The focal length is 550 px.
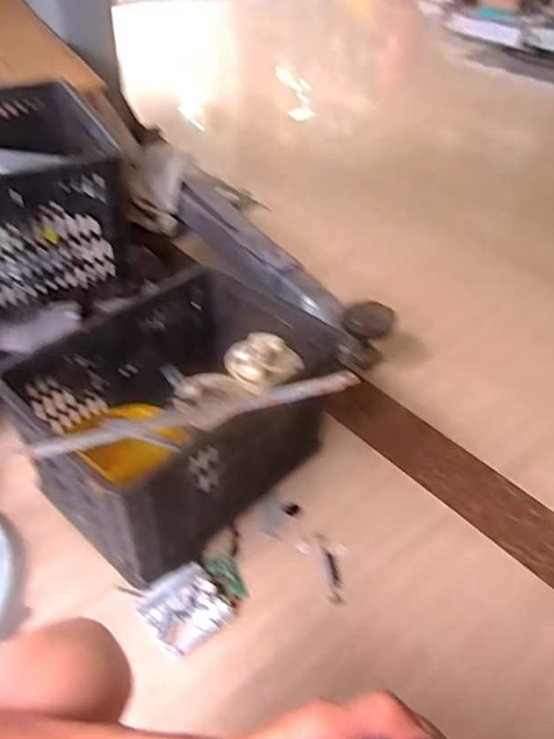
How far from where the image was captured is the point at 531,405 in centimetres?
124.8

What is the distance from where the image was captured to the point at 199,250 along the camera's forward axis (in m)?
1.767

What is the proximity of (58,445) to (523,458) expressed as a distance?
3.007 ft

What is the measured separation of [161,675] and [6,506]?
1.523 feet

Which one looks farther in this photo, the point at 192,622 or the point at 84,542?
the point at 84,542

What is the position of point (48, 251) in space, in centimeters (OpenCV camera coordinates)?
(-42.1, -21.1, 101.8)

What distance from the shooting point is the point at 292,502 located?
3.241ft

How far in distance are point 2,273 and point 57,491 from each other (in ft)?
1.354

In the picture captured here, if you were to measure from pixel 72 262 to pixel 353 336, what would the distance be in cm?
60.6

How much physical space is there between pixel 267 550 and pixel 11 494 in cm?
50.5

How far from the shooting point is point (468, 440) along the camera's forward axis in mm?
1195

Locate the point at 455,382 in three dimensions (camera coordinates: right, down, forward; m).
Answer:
(0.412, 0.038, 1.306)

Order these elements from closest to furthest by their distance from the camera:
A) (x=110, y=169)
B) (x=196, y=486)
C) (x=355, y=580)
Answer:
(x=196, y=486) → (x=355, y=580) → (x=110, y=169)

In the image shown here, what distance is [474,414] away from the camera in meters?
1.236

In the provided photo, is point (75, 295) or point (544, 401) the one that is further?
point (544, 401)

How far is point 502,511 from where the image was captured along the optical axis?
40.87 inches

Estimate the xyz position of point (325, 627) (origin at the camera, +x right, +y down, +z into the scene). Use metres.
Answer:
(0.076, 0.407, 0.815)

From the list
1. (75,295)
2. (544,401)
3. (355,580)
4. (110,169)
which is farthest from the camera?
(544,401)

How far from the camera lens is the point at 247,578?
87.5 centimetres

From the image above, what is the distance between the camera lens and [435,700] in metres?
0.740

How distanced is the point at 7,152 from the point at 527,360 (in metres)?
1.188

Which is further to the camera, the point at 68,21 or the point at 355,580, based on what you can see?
the point at 68,21

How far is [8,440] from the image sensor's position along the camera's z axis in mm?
1053
